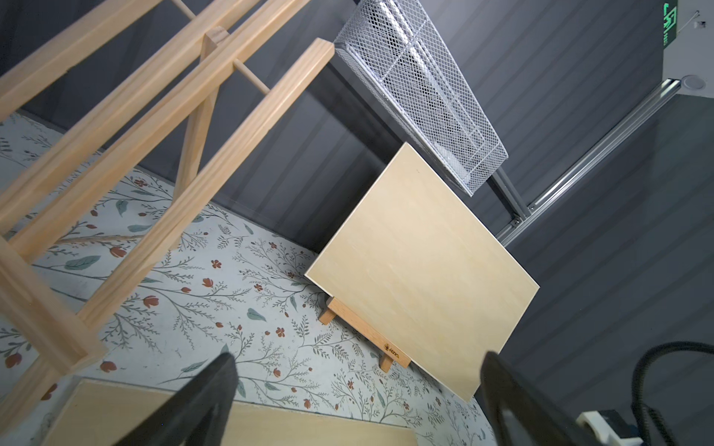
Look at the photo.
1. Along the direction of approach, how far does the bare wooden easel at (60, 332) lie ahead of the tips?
Approx. 4.8 cm.
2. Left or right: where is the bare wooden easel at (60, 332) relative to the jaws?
Easy: left.
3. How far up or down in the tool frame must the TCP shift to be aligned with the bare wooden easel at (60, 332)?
You'd move 3.9 cm down.
